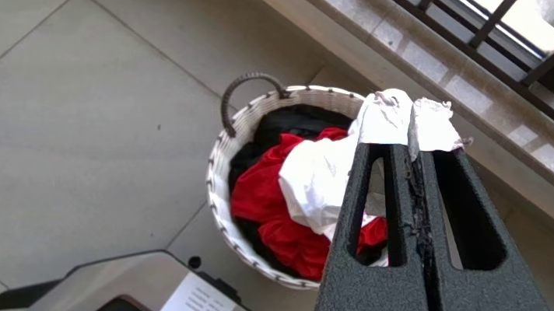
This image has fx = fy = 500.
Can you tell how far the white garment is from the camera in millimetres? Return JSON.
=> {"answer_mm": 671}
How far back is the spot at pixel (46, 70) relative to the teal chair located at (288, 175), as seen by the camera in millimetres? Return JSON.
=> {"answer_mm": null}
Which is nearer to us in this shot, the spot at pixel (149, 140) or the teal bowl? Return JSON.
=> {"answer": null}
